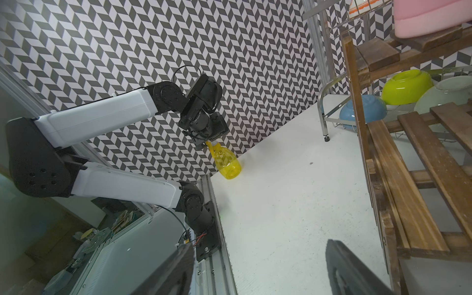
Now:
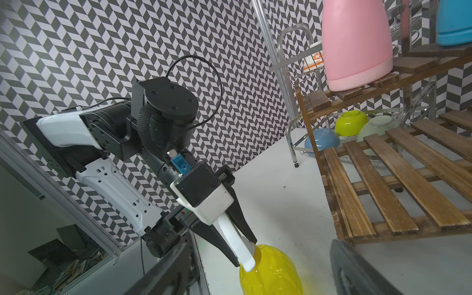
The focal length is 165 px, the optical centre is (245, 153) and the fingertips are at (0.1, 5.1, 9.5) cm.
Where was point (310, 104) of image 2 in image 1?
[363, 60]
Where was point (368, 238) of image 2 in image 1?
[434, 253]
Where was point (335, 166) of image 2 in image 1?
[386, 147]
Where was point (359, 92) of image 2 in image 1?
[455, 36]
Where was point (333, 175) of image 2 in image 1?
[381, 158]
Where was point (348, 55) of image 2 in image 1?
out of view
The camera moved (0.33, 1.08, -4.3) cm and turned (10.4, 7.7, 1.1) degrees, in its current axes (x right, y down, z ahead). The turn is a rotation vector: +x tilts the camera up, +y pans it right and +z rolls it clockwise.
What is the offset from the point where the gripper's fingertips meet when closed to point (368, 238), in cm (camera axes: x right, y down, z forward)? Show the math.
Match in image 1: (434, 253)
Lens distortion: small
Without the rotation = (434, 253) rotated by (-10.4, -7.7, -1.1) degrees = (410, 277)
Parallax in x = 410 - 368 = 42 px
Pixels from centre = 410 - 245 = 165 px
Depth = (focal length * move right - pixels from centre * move ahead) / parallax = (165 * 0.33 - 165 * (-4.3)) / 42 = (54.45 - (-709.5)) / 42 = 763.95 / 42 = 18.2 cm
Right of the camera ≈ 13.4 cm
Down from the camera ≈ 8.6 cm
Offset = (right, down, depth) - fingertips = (13.4, 8.6, 18.2) - (0.1, 5.1, 9.5) = (13.3, 3.5, 8.7) cm
Would closing now pinch that exact spot? no
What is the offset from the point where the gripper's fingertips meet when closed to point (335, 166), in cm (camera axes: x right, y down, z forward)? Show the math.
Match in image 1: (386, 147)
Lens distortion: small
Without the rotation = (386, 147) rotated by (-10.4, -7.7, -1.1) degrees = (352, 174)
Parallax in x = 352 - 335 = 17 px
Pixels from centre = 352 - 245 = 107 px
Depth = (focal length * move right - pixels from centre * move ahead) / parallax = (165 * 0.33 - 107 * (-4.3)) / 17 = (54.45 - (-460.1)) / 17 = 514.55 / 17 = 30.3 cm
Right of the camera ≈ 16.5 cm
Down from the camera ≈ 2.1 cm
Offset = (right, down, depth) - fingertips = (16.5, 2.1, 30.3) - (0.1, 5.1, 9.5) = (16.4, -3.0, 20.8) cm
Would closing now pinch that exact spot? no
